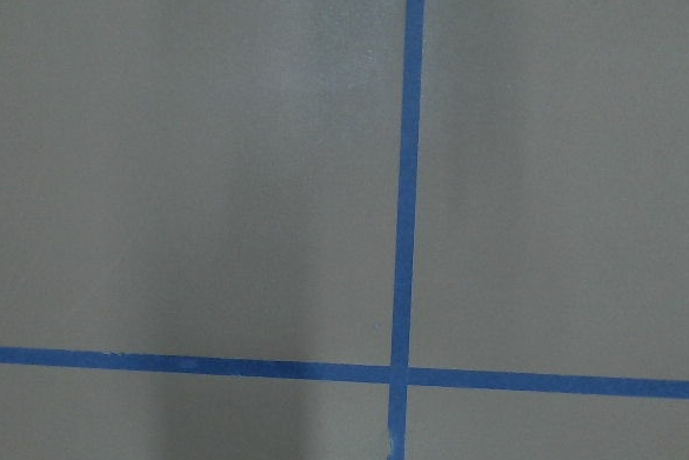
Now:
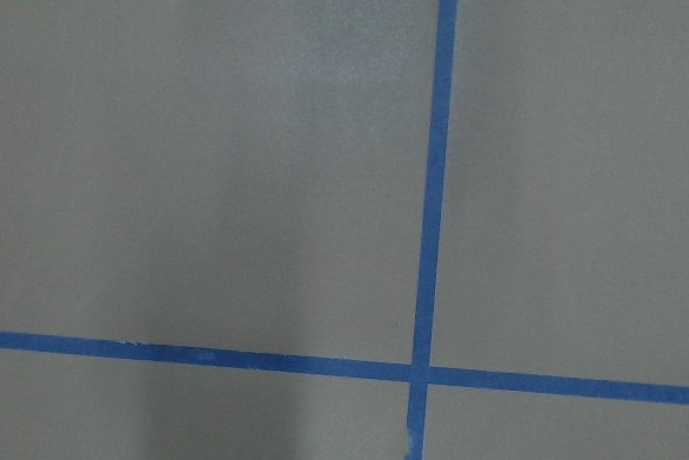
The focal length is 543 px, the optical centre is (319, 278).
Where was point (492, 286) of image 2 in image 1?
[468, 286]
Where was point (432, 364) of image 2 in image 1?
[410, 365]
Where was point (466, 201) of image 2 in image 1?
[439, 203]
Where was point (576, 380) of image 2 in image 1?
[556, 377]
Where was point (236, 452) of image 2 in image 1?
[222, 457]
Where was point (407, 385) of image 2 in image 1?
[387, 386]
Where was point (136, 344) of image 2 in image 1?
[121, 354]
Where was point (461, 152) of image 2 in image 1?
[433, 154]
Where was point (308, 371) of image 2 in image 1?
[289, 375]
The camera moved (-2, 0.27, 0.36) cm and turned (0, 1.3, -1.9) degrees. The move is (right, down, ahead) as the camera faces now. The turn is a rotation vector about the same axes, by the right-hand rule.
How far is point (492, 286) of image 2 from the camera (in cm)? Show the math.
In image 1: (468, 286)
Lens distortion: small
Without the rotation = (468, 286) rotated by (0, -1.3, 1.9) degrees = (454, 291)
Disparity in x = 454 - 492 = -38 px
Pixels from centre = 454 - 319 = 135 px
Depth = (focal length * move right - pixels from centre * move ahead) / disparity = (543 * (-2) - 135 * 0.36) / (-38) = (-1086 - 48.6) / (-38) = -1134.6 / (-38) = 29.9 cm
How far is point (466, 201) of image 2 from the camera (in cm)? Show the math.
In image 1: (439, 203)
Lens distortion: small
Without the rotation = (439, 203) rotated by (0, -1.3, 1.9) degrees = (429, 207)
Disparity in x = 429 - 466 = -37 px
Pixels from centre = 429 - 319 = 110 px
Depth = (focal length * move right - pixels from centre * move ahead) / disparity = (543 * (-2) - 110 * 0.36) / (-37) = (-1086 - 39.6) / (-37) = -1125.6 / (-37) = 30.4 cm
